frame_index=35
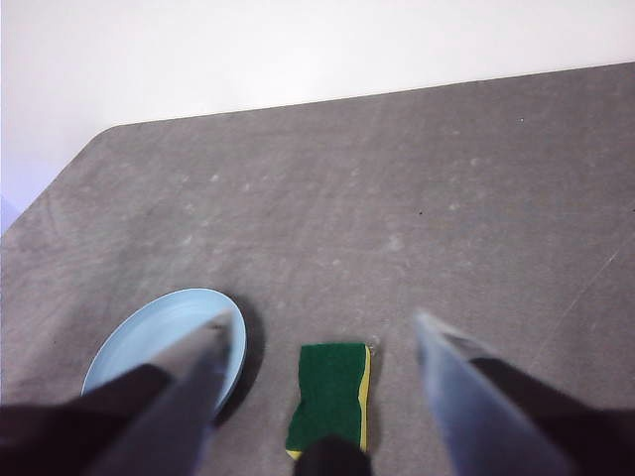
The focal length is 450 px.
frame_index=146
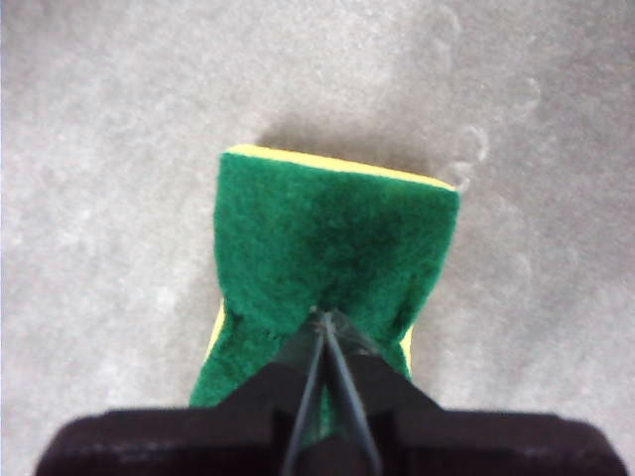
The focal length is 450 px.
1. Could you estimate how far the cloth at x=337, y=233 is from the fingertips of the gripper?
approx. 3 centimeters
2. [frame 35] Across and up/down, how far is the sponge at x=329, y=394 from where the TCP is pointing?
right by 0 centimeters, then down by 21 centimeters
